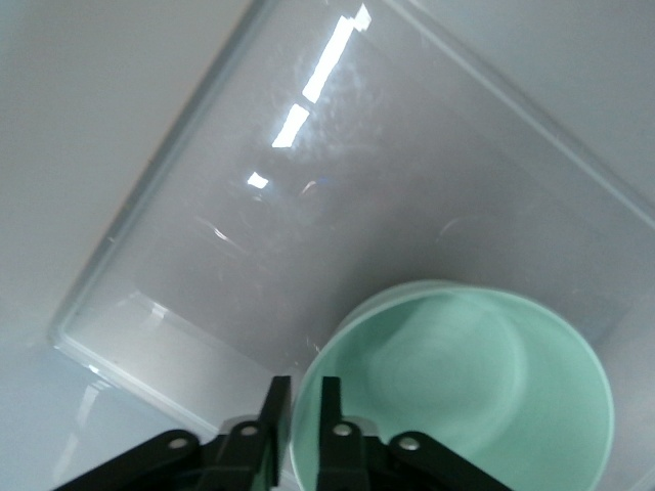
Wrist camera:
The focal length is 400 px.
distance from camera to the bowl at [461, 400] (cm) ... 19.6
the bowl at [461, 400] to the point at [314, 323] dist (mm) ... 83
